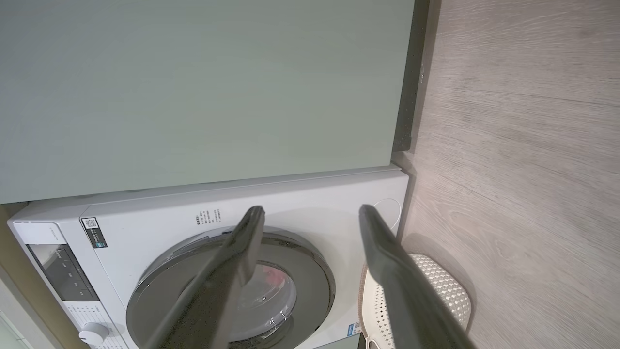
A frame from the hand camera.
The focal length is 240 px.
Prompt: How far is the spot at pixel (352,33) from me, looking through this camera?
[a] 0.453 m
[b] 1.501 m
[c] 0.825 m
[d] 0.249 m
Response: [a]

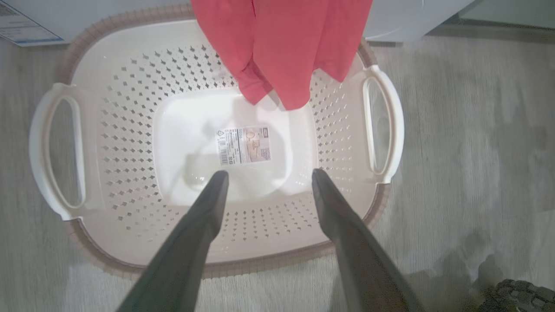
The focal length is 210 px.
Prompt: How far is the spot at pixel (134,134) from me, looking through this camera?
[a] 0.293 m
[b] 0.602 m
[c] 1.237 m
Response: [a]

